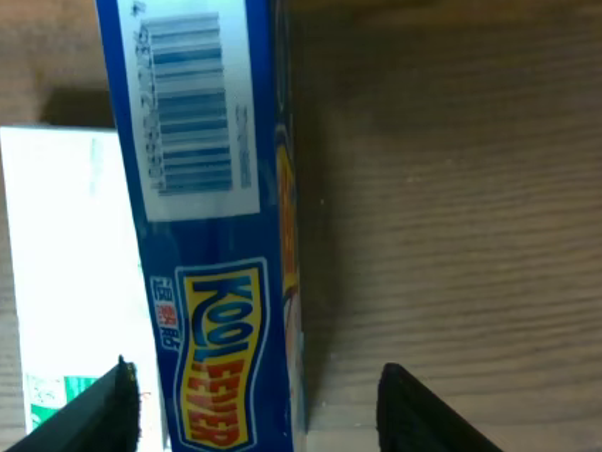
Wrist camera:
From where the picture was taken, the spot at (564,30) is about 0.175 meters away.
The spot at (392,90) lies at roughly 0.173 meters from the camera.
Between the white-green box at (71,248) and the spot at (391,449), the one closer to the camera is the spot at (391,449).
The scene depth at the spot at (527,95) is 0.179 meters.
When the spot at (395,294) and the spot at (484,447) are compared by camera distance, the farther is the spot at (395,294).
Seen from the camera, the spot at (354,22) lies at a depth of 0.166 meters.
The Euclidean distance from the spot at (391,449) to the white-green box at (71,248) measures 0.112 meters.
